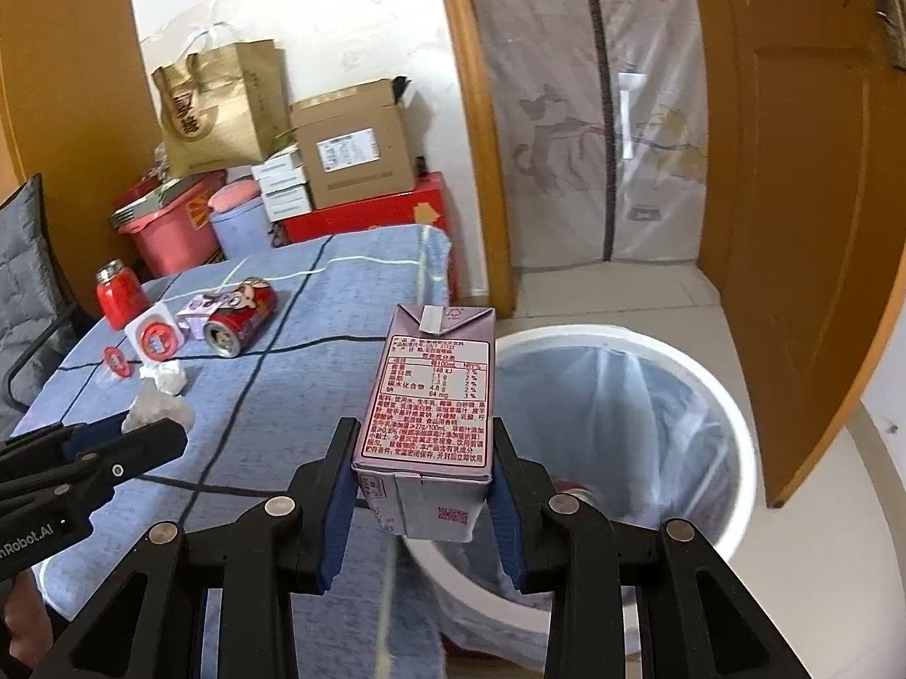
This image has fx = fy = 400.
Which way must the camera pan, left or right, for the red disc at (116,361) to leave the frame without ever passing the middle?
right
If the robot kept only the left half of the image, would the red disc still be visible?
yes
